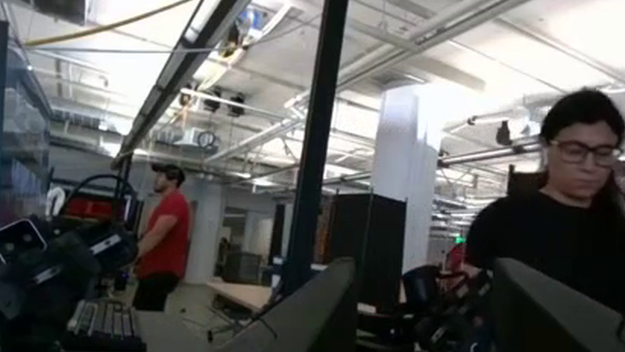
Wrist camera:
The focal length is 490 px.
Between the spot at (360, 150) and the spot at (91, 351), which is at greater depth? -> That would be the spot at (360, 150).
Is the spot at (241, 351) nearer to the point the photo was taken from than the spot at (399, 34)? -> Yes
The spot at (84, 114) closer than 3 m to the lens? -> No
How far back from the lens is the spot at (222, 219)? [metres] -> I'd estimate 5.53 m.
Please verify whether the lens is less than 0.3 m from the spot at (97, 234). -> No
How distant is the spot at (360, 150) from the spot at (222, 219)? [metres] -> Best guess: 1.70 m.
